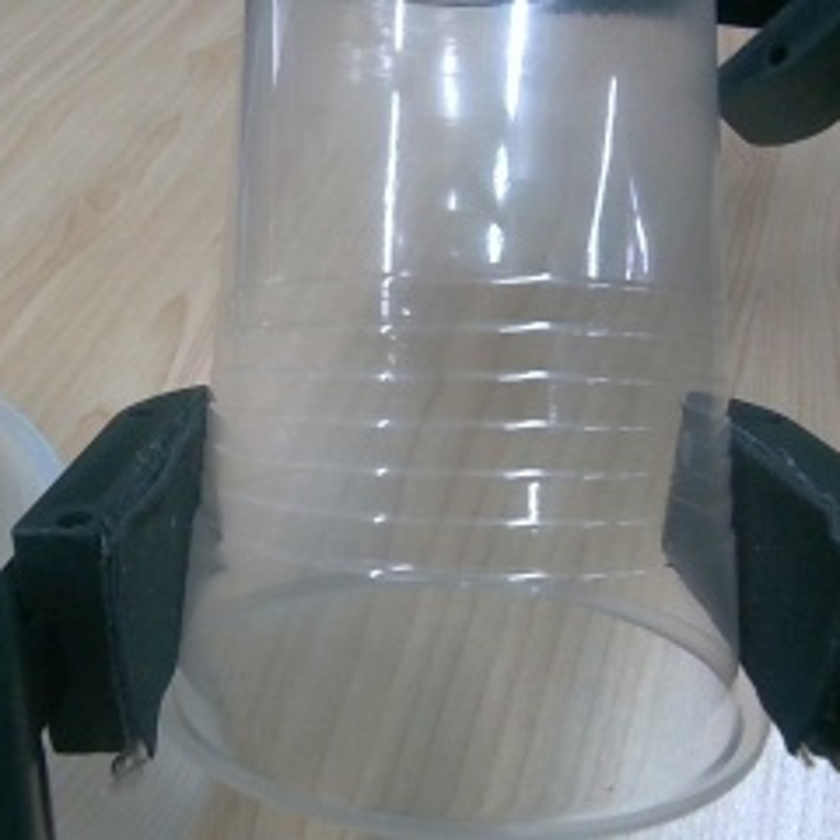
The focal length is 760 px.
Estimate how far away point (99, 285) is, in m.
0.269
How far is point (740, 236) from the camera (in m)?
0.257
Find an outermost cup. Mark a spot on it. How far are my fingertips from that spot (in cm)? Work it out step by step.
Where the fingertips would meet: at (438, 471), depth ~ 11.4 cm
Outermost cup: at (383, 484), depth ~ 8.2 cm
Ahead = object depth - fingertip depth = 8.2 - 11.4 = -3.2 cm
Right of the fingertips ~ -0.9 cm
Down from the fingertips ~ -0.1 cm
Total distance = sqrt(ahead**2 + right**2 + down**2) = sqrt((-3.2)**2 + (-0.9)**2 + (-0.1)**2) = 3.3 cm
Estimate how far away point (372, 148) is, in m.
0.083
